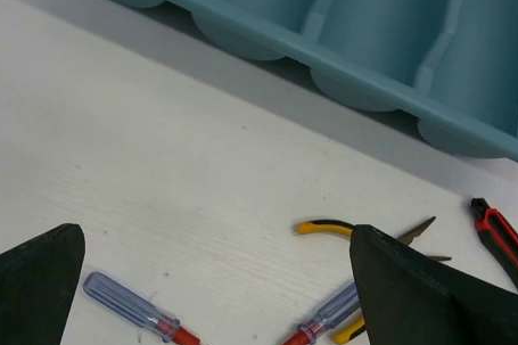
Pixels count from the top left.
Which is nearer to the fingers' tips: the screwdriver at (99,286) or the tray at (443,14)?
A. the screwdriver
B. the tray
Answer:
A
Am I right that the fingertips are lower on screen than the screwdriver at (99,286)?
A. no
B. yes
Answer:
A
